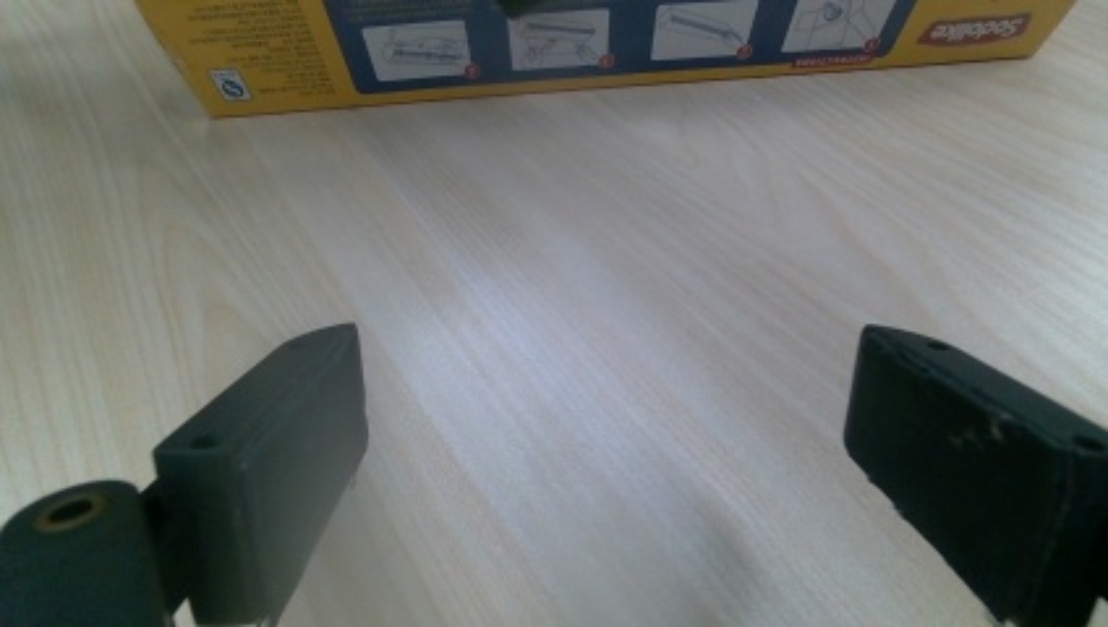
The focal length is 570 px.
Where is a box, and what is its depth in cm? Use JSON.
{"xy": [589, 53], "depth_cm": 21.3}
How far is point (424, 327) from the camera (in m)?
0.170
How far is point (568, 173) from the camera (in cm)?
20.2
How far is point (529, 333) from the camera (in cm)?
16.8
